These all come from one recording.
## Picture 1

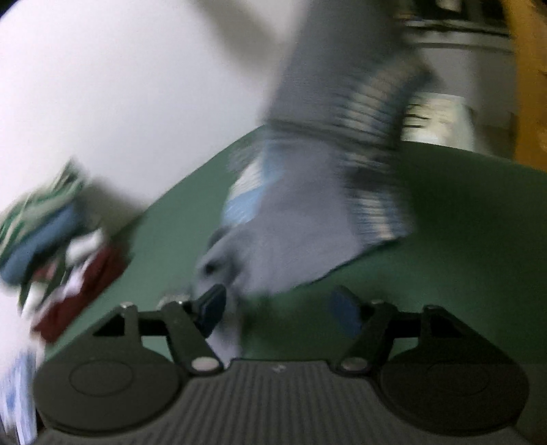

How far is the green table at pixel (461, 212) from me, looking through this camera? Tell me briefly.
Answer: 259 mm.
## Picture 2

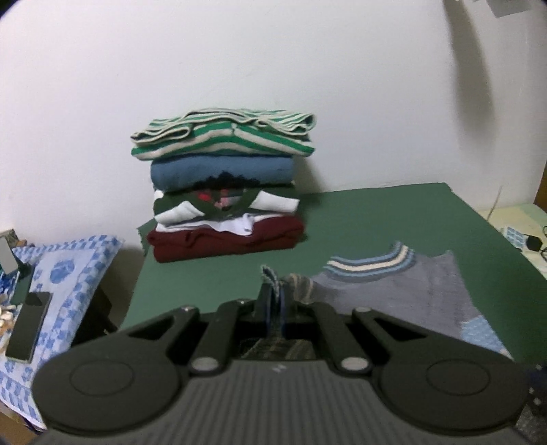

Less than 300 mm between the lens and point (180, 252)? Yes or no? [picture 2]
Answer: no
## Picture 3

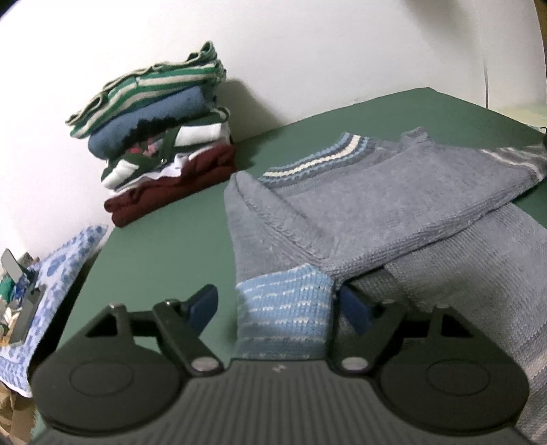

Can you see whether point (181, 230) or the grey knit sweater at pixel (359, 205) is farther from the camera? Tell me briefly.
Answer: That's point (181, 230).
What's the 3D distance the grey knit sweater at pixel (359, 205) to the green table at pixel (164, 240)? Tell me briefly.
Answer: About 241 mm.
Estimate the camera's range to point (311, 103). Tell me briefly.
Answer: 531 mm.
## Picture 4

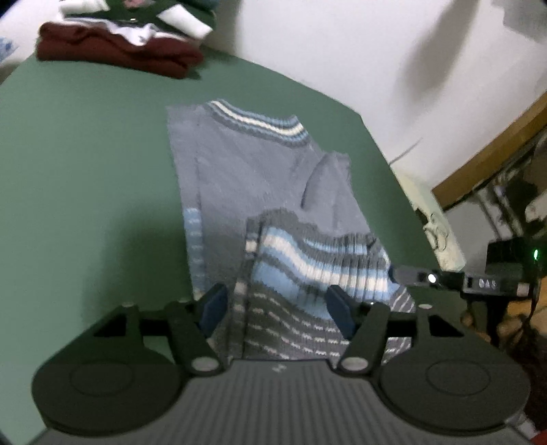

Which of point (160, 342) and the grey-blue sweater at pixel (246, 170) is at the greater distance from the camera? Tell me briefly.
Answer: The grey-blue sweater at pixel (246, 170) is the farther one.
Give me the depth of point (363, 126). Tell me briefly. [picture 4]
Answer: Roughly 644 mm from the viewpoint.
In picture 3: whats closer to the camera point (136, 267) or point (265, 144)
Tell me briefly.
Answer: Point (136, 267), it seems.
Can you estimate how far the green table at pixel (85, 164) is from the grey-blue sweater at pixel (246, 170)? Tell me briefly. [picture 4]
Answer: approx 150 mm
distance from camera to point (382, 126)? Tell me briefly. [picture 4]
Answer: The depth is 775 mm.
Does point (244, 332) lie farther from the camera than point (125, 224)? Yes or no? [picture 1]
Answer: no
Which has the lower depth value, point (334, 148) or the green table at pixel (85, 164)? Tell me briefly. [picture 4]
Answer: It looks like the green table at pixel (85, 164) is nearer.
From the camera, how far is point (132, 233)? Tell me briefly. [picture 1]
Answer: It's 539 mm away.
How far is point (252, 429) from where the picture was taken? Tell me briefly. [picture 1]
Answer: Close to 38 mm.
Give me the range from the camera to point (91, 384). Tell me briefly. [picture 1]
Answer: Its depth is about 40 mm.
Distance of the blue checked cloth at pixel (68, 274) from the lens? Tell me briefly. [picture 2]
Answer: 373 mm.
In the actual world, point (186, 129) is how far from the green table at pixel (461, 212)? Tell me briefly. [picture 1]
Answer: Roughly 621 mm in a straight line.
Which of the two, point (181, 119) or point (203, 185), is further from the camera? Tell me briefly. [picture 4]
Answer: point (181, 119)
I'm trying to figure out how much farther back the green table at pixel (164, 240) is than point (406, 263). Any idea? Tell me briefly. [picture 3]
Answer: Approximately 156 mm.
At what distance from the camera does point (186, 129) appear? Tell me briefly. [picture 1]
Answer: Somewhere near 592 mm.
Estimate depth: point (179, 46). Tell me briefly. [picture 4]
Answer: Somewhere near 254 mm.
